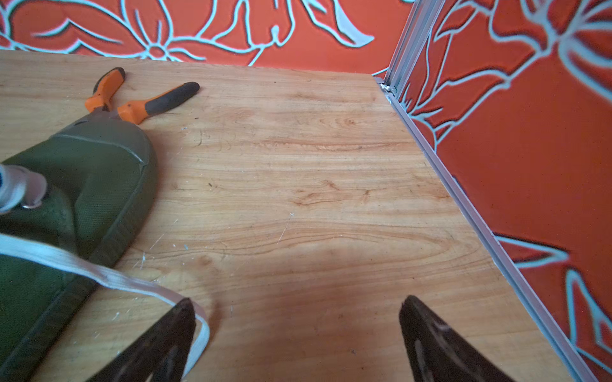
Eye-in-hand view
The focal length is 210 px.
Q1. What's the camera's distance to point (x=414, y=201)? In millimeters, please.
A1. approx. 243 millimeters

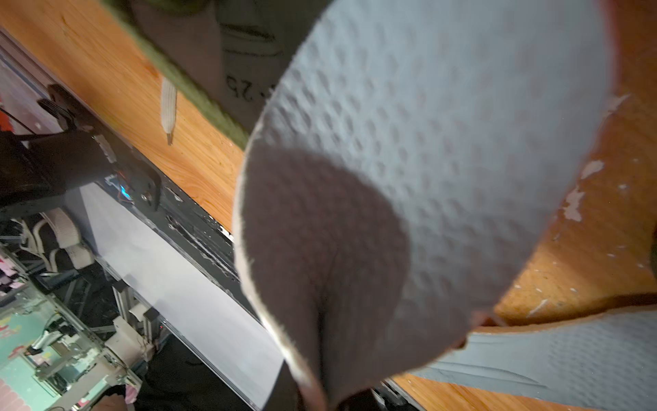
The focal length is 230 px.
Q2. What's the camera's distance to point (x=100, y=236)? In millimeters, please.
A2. approx. 533 millimeters

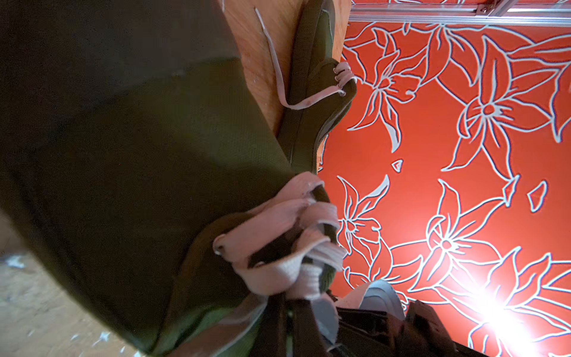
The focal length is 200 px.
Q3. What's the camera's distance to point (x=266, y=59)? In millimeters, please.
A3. approx. 226 millimeters

